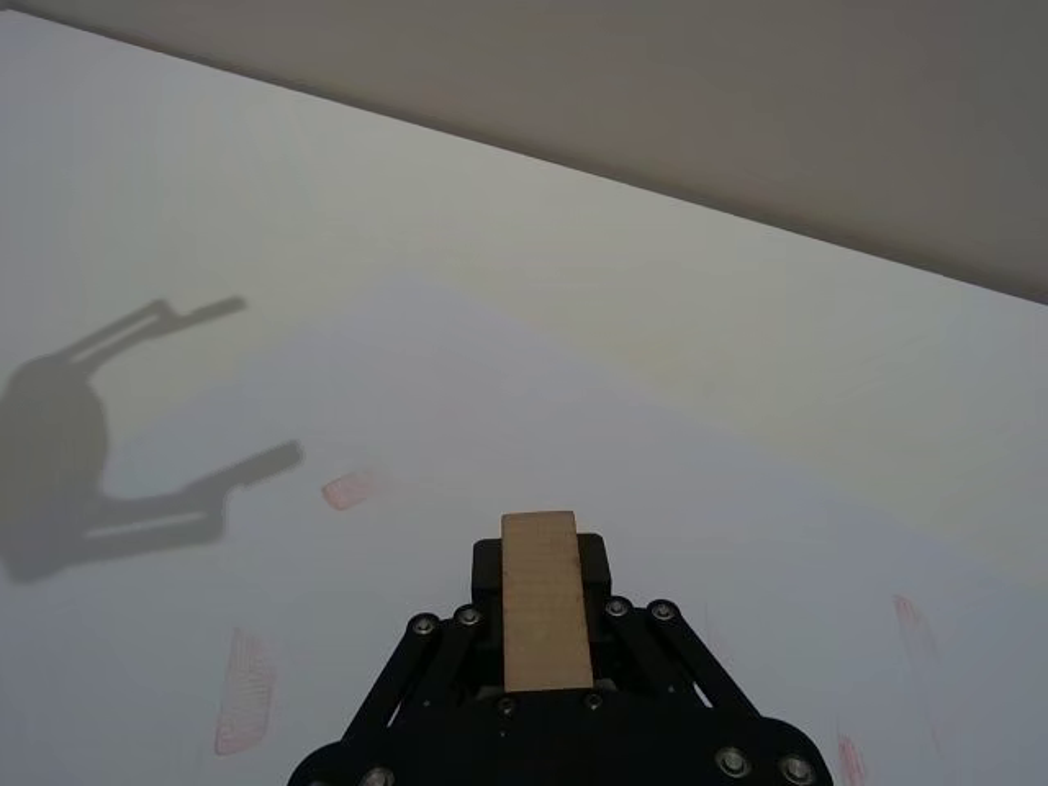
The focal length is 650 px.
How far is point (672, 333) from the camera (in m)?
0.25
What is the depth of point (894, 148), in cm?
25.4
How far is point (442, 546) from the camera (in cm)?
18.8
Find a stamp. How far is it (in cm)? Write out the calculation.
Location: (542, 598)
Edge pixels: (504, 602), (584, 599)
Size in pixels = sqrt((584 - 504)**2 + (602 - 599)**2) = 80 px
Real size ~ 1.9 cm
Distance = focal length * real size / size in pixels = 650 * 1.9 / 80 = 15.4 cm
